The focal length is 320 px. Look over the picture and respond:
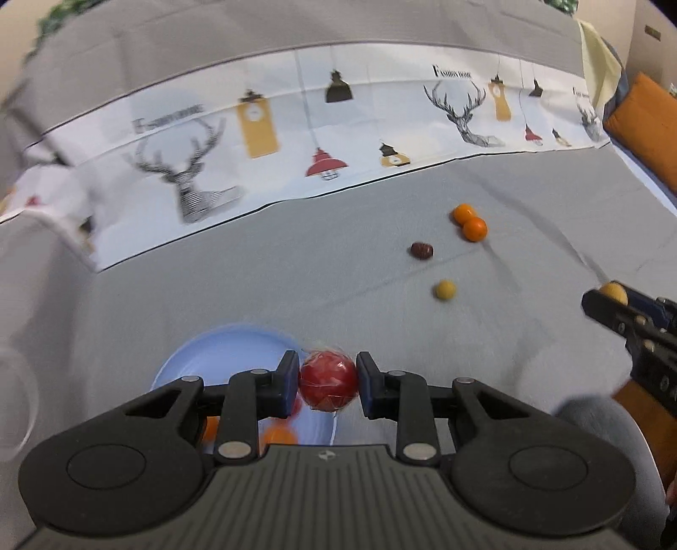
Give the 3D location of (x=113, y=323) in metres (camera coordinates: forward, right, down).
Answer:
(0.367, -0.306, 0.059)

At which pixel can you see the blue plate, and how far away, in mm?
(227, 350), 333 mm

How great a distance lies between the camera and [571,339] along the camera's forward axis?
323 mm

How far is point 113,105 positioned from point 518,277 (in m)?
0.722

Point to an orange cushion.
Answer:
(647, 123)

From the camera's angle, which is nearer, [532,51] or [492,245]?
[492,245]

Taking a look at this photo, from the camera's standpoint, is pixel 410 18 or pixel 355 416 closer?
pixel 355 416

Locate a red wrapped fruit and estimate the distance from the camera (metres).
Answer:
(327, 387), 0.126 metres

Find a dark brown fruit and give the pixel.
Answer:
[422, 250]

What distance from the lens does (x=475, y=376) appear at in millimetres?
313

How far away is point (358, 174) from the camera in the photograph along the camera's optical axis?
1.813 feet

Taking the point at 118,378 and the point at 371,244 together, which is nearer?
the point at 118,378

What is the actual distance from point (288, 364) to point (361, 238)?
352 millimetres

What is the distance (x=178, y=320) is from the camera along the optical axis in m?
0.374

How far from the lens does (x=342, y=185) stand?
0.535 m

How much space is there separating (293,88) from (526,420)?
0.607 m

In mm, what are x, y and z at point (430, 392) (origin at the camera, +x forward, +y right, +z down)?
(95, 33, 37)

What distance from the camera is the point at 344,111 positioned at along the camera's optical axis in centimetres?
55.6

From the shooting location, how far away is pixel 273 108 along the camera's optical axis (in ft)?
1.692

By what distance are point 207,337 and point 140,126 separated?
410 mm

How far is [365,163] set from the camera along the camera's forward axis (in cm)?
56.8
